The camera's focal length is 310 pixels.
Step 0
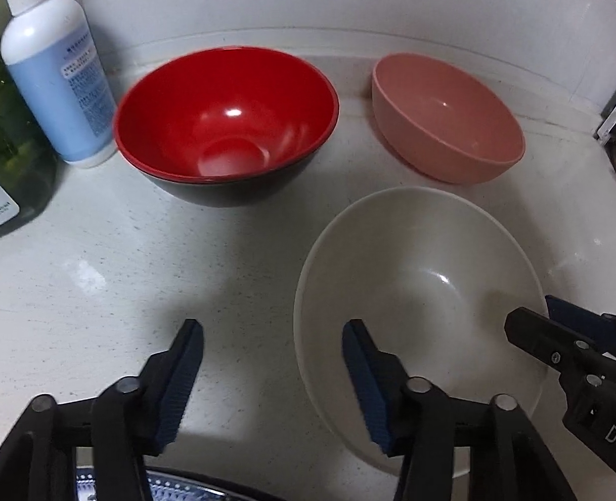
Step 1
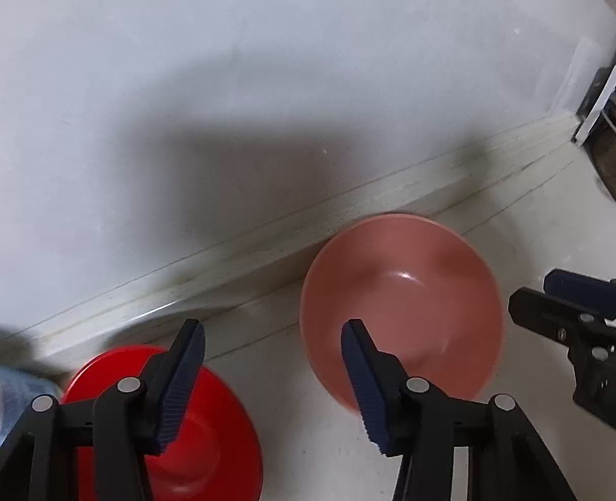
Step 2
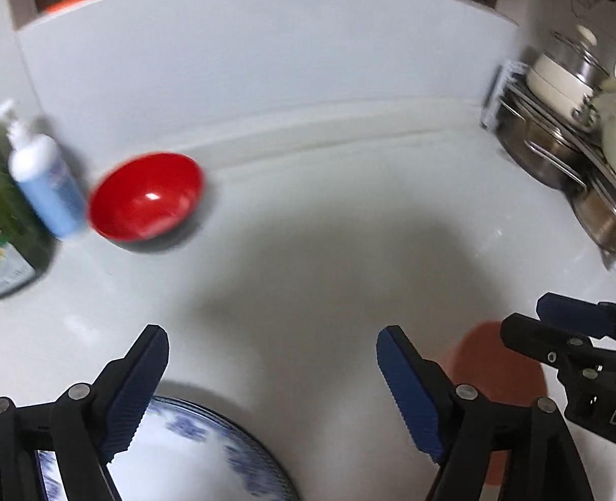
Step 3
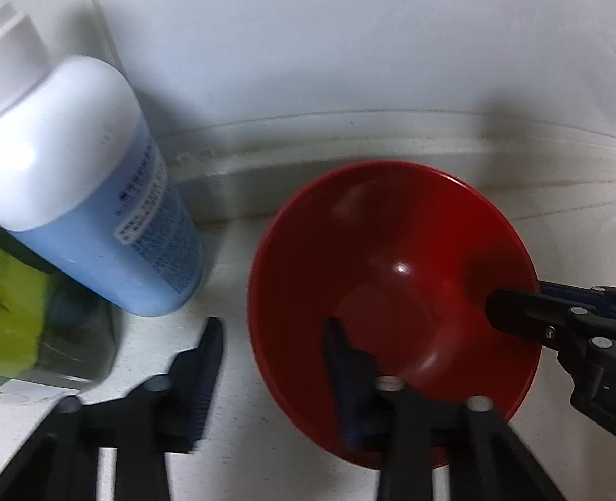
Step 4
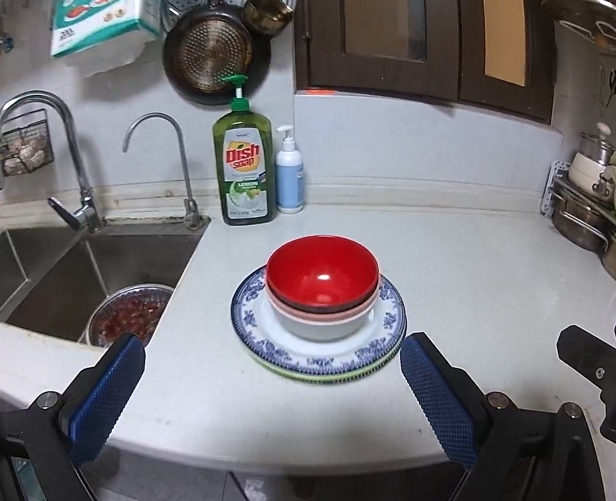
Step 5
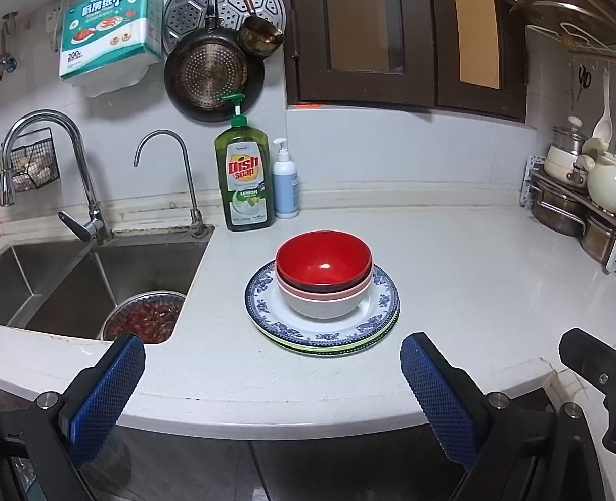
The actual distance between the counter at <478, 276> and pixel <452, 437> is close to 515 mm.
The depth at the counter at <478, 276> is 508 mm.
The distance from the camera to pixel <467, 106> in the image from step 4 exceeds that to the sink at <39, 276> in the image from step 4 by 163 mm.
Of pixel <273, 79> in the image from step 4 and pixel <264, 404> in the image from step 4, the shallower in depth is pixel <264, 404> in the image from step 4.
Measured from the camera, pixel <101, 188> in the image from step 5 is 706 mm away.
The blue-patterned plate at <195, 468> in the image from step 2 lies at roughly 181 mm from the camera.
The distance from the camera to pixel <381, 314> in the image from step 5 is 403 mm.
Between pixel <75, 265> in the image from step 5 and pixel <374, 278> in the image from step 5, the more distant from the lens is pixel <75, 265> in the image from step 5.
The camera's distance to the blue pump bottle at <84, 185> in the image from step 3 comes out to 60 mm.
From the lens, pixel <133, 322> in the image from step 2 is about 251 mm away.
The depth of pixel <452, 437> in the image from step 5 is 71 mm.
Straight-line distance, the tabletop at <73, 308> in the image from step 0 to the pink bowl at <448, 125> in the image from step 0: 312 mm.
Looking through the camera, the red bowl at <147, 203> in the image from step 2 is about 307 mm away.
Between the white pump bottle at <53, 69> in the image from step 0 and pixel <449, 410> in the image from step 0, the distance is 235 mm.
